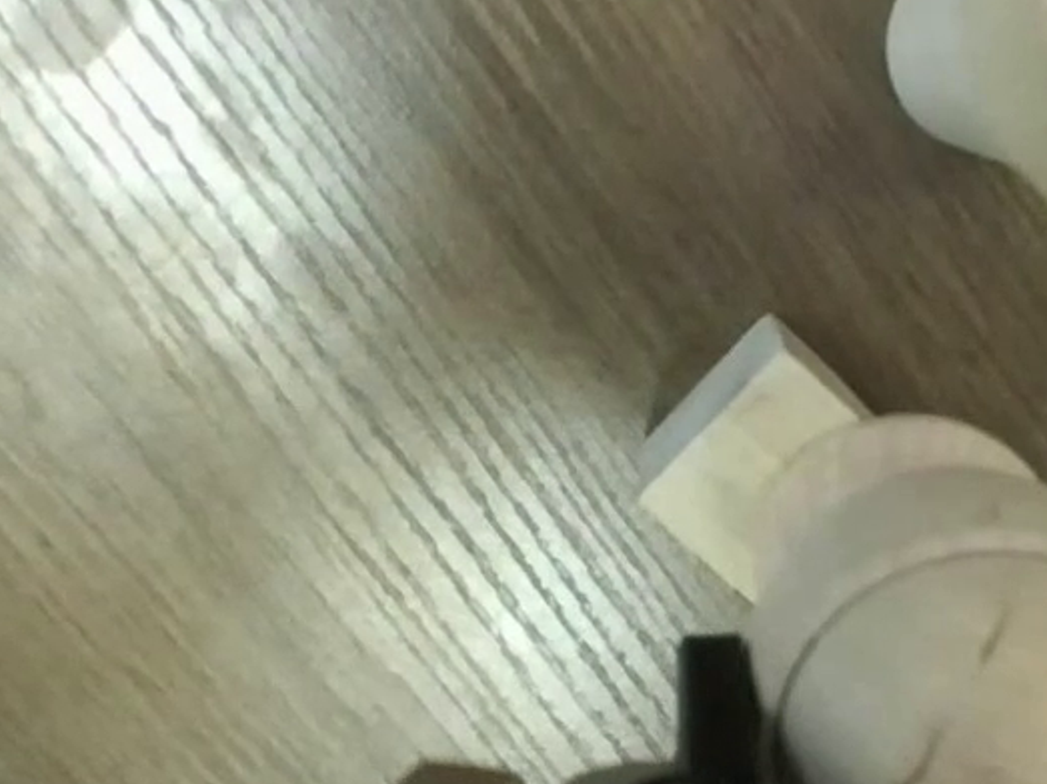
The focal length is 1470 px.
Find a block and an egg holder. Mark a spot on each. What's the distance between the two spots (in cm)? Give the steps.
Block: pixel (745, 459), depth ≈ 20.4 cm
Egg holder: pixel (993, 739), depth ≈ 14.3 cm
Gap in the image plane ≈ 3.9 cm
Depth gap = 20.4 - 14.3 = 6.1 cm
Total distance = √(gap in the image plane² + depth gap²) = √(3.9² + 6.1²) = 7.2 cm
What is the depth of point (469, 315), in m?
0.224
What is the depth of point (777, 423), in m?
0.203
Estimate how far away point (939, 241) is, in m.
0.222
